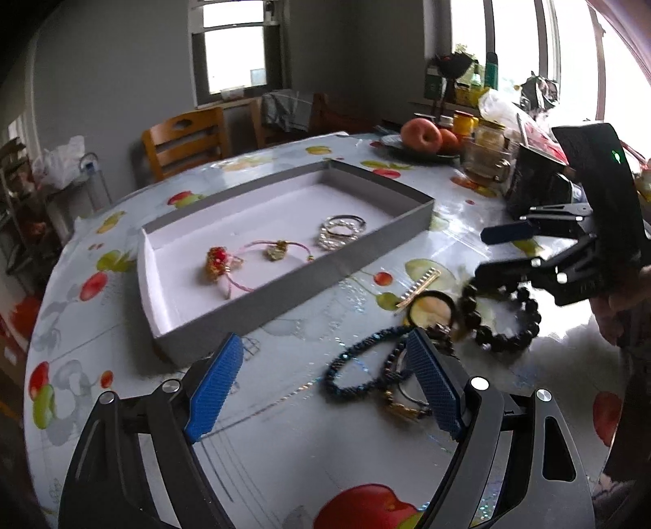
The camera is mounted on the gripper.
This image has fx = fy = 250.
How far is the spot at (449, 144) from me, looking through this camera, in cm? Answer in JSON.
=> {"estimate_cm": 47.8}
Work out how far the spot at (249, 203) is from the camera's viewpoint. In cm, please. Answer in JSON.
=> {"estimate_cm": 32.1}
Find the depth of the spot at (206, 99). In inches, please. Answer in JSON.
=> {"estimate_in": 39.5}
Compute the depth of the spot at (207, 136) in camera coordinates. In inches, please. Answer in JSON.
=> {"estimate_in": 40.5}
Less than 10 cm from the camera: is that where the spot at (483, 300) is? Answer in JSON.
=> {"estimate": false}
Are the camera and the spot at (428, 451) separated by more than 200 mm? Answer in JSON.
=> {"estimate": false}
